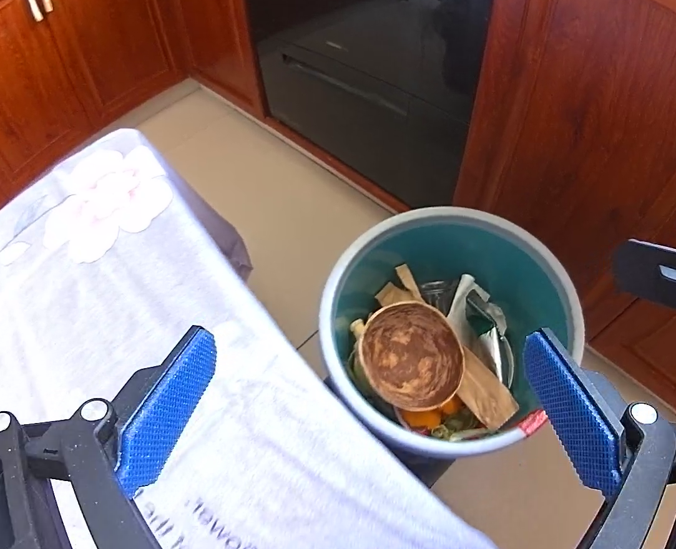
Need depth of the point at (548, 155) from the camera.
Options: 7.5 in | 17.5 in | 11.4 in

17.5 in

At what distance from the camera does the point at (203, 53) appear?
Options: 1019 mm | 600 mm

1019 mm

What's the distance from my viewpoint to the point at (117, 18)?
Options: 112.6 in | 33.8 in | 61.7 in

33.8 in

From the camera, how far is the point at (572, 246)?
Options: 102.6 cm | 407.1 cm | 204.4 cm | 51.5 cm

51.5 cm

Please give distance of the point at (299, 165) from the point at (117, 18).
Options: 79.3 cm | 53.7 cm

79.3 cm

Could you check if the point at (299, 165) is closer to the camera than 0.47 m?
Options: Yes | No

No

